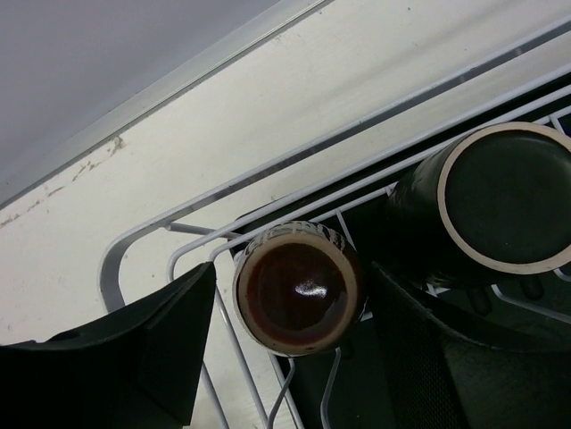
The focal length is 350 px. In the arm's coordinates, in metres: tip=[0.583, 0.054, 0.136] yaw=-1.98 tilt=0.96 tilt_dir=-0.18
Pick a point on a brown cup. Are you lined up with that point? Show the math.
Brown cup: pixel (298, 287)
Going straight down, the gripper lands at: (289, 262)
Error right in the picture: about 0.008 m
Error up in the picture: about -0.009 m
Picture right, in the arm's axes = (cos(yaw), sin(yaw)) = (cos(-1.98), sin(-1.98)) = (-0.398, -0.917)
Picture up, in the arm's axes = (-sin(yaw), cos(yaw)) = (0.917, -0.398)
Move = error right * picture right + error up * picture up = 0.008 * (-0.398, -0.917) + (-0.009) * (0.917, -0.398) = (-0.011, -0.004) m
Goal = tip + move = (0.583, 0.054) + (-0.011, -0.004) = (0.572, 0.050) m
Distance to move = sqrt((-0.011)^2 + (-0.004)^2) = 0.012 m
Lined up (within 0.02 m)? 0.012 < 0.02, so yes
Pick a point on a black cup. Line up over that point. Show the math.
Black cup: pixel (495, 197)
Going straight down, the gripper lands at: (289, 262)
Error right in the picture: about 0.075 m
Error up in the picture: about 0.023 m
Picture right, in the arm's axes = (cos(yaw), sin(yaw)) = (cos(-1.98), sin(-1.98)) = (-0.398, -0.917)
Picture up, in the arm's axes = (-sin(yaw), cos(yaw)) = (0.917, -0.398)
Move = error right * picture right + error up * picture up = 0.075 * (-0.398, -0.917) + 0.023 * (0.917, -0.398) = (-0.009, -0.078) m
Goal = tip + move = (0.583, 0.054) + (-0.009, -0.078) = (0.574, -0.024) m
Distance to move = sqrt((-0.009)^2 + (-0.078)^2) = 0.079 m
Lined up before moving (within 0.02 m)? 0.079 >= 0.02, so no
